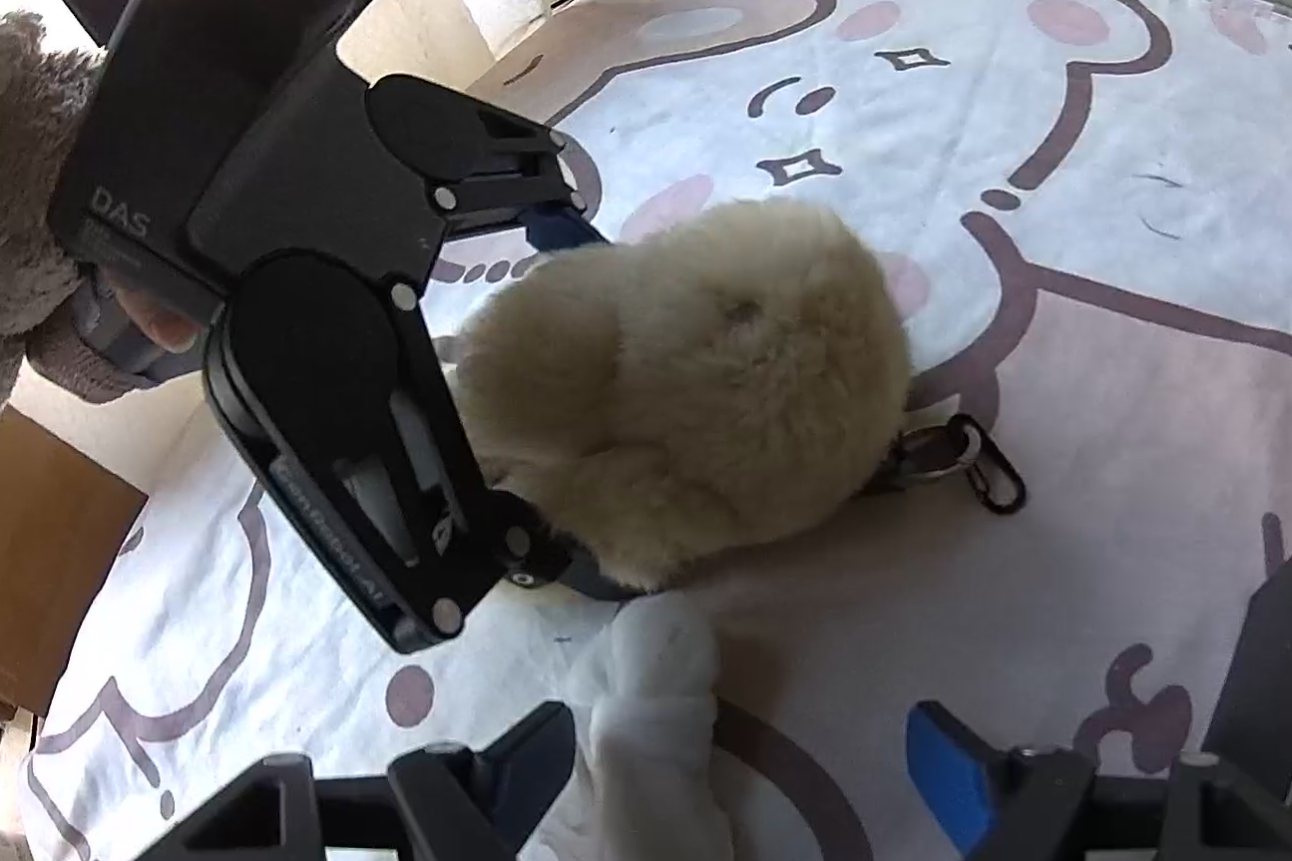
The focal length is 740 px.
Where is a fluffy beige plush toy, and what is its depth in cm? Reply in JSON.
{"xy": [694, 390], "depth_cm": 16.0}
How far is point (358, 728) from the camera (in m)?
0.217
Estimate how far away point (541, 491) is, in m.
0.171
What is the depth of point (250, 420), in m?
0.120
